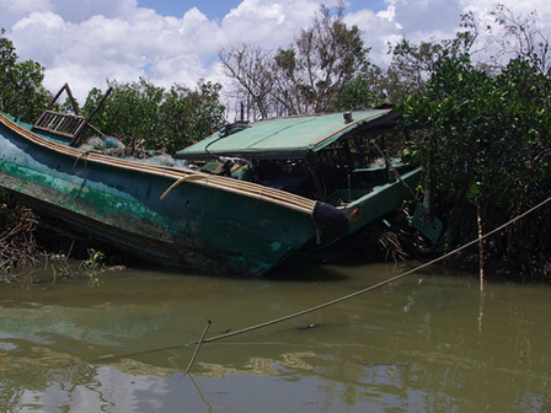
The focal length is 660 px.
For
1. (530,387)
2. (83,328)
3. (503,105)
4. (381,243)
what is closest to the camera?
(530,387)

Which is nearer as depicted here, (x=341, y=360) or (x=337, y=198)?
(x=341, y=360)

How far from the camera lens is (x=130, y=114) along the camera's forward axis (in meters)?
14.1

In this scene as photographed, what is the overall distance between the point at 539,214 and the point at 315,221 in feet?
10.2

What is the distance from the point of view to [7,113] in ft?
38.1

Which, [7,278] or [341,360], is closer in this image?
[341,360]

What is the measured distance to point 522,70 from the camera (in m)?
8.47

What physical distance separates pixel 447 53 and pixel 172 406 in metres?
6.86

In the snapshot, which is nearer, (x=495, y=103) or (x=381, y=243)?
(x=495, y=103)

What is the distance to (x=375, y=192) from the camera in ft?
28.3

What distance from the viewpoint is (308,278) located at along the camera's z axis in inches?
328

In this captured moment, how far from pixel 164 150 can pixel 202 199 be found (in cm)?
616

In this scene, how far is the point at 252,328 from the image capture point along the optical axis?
5.27 m

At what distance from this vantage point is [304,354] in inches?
202

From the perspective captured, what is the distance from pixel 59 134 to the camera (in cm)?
977

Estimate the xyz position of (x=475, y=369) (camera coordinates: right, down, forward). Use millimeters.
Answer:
(1411, 1147, 4898)

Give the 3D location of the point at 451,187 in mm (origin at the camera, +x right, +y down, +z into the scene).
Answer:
(2241, -257, 8585)

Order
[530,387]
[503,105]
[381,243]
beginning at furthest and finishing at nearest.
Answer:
1. [381,243]
2. [503,105]
3. [530,387]

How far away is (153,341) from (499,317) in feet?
10.7

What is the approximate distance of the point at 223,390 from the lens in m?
4.28

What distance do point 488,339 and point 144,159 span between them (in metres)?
5.81

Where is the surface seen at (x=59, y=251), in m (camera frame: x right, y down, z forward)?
(-3.33, 0.69, 10.05)

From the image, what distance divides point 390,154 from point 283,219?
475cm
